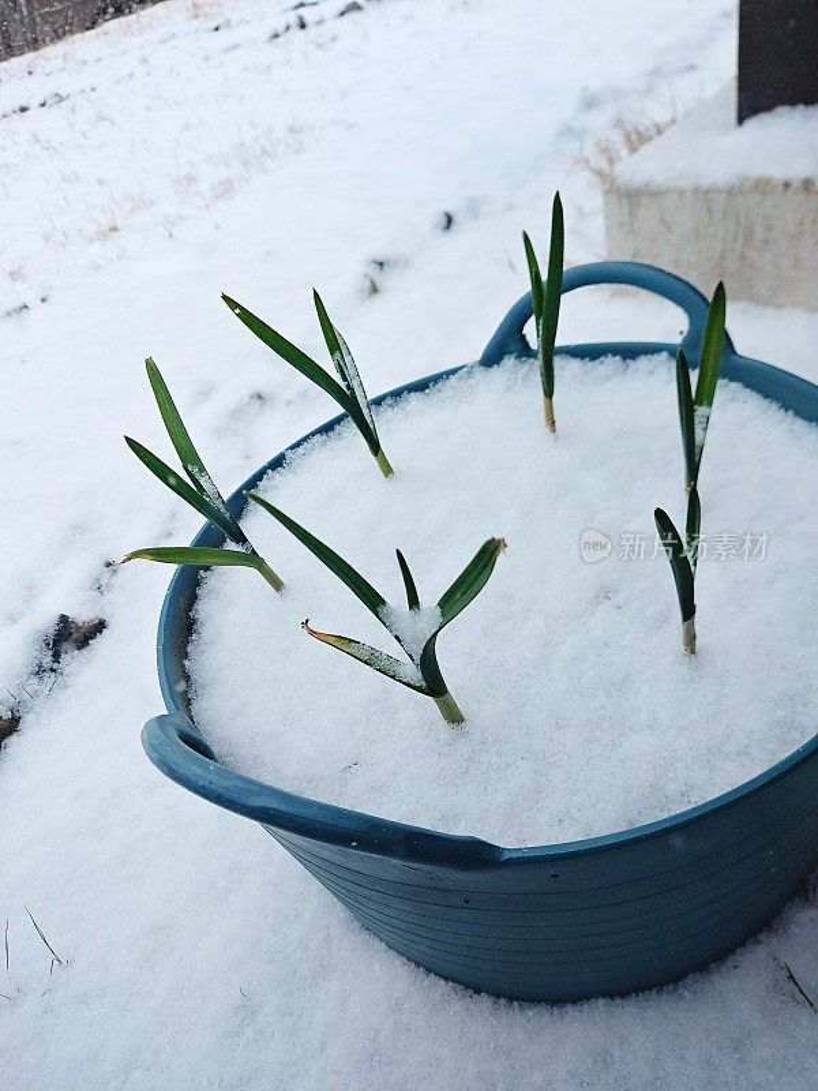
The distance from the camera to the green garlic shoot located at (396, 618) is 0.550 m.
